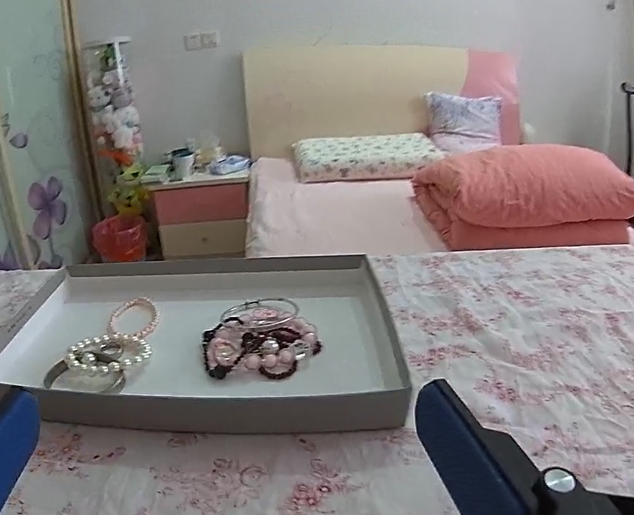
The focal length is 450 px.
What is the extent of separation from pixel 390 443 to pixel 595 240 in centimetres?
124.9

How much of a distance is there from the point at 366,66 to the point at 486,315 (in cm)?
199.7

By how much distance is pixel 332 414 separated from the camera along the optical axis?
27.1cm

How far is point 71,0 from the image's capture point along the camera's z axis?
6.072ft

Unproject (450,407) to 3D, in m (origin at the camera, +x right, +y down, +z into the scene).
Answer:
(0.032, 0.034, 0.097)

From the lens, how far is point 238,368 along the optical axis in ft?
1.11

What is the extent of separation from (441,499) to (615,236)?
52.11 inches

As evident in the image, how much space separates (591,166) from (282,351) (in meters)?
1.31

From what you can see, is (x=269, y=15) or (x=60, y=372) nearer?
(x=60, y=372)

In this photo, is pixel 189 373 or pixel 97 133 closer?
pixel 189 373

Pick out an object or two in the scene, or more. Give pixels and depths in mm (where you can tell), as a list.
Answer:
- pink bead bracelet (133, 315)
- pink floral cloth (558, 368): 329 mm
- shallow grey tray (200, 411): 265 mm
- white pearl strand (104, 351)

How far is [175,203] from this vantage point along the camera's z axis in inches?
79.39

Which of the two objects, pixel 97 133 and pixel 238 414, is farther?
pixel 97 133

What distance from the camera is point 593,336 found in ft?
1.19

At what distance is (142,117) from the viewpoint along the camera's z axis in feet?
7.12

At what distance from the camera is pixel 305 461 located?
259mm

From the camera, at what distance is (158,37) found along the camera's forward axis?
2016 millimetres

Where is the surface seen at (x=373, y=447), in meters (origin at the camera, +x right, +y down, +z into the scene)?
(0.040, 0.119, 0.269)
